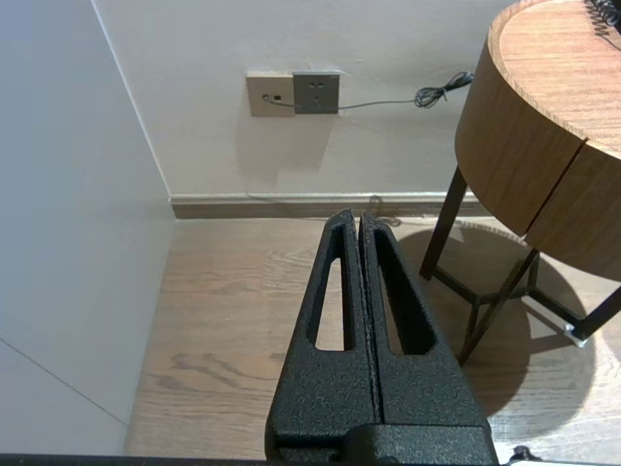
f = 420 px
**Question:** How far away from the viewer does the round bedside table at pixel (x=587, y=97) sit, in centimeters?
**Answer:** 44.3 centimeters

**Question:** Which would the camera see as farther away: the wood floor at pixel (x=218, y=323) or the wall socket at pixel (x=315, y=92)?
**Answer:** The wood floor

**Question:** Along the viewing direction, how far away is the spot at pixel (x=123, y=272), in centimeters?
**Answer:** 80.4 centimeters

